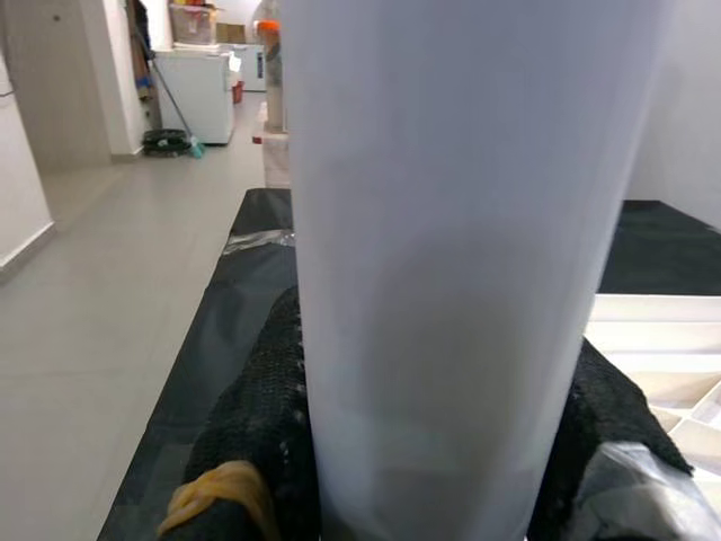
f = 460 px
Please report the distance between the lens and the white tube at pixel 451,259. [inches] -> Roughly 2.2 in.
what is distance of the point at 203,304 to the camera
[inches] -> Roughly 19.2 in.
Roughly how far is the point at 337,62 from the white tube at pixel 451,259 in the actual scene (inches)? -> Roughly 1.0 in.
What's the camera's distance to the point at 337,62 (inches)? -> Roughly 2.0 in.
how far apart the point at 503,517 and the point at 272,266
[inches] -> Roughly 20.6 in.
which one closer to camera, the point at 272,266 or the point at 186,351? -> The point at 186,351.
